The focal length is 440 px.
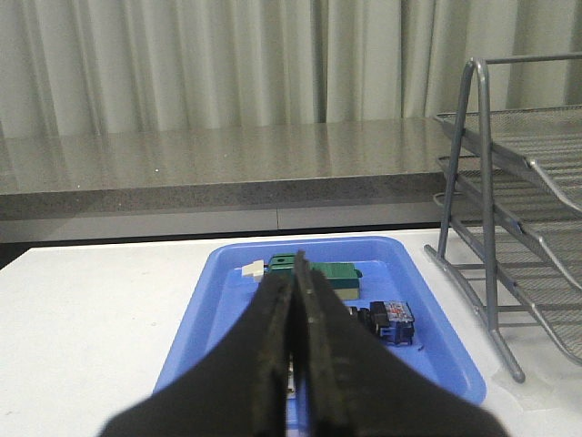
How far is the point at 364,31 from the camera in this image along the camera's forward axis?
1222 mm

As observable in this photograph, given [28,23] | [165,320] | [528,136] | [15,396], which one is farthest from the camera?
[28,23]

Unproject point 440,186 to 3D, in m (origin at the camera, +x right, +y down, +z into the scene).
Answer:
(0.235, -0.019, 0.707)

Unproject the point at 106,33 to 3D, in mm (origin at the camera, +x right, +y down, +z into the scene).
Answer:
(-511, -456, 1243)

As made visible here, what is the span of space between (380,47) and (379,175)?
659mm

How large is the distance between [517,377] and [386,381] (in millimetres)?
384

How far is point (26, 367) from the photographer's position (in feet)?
1.472

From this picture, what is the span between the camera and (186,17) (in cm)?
125.7

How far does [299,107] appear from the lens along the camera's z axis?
4.322ft

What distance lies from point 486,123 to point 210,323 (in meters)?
0.348

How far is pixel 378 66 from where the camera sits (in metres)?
1.252

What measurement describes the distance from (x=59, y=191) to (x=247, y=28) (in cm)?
74.3

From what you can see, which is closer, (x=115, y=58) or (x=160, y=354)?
(x=160, y=354)

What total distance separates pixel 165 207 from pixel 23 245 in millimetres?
258

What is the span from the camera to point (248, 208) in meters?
0.729

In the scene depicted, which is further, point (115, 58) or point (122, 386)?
point (115, 58)

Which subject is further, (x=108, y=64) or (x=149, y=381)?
(x=108, y=64)

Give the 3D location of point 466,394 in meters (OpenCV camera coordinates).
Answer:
(0.134, 0.151, 0.345)

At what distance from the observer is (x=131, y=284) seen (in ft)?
1.980

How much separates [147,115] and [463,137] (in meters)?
1.061

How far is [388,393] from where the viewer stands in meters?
0.065

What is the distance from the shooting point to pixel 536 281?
0.525m

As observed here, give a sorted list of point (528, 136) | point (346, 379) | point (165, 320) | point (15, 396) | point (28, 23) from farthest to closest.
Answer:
point (28, 23) > point (528, 136) > point (165, 320) > point (15, 396) > point (346, 379)
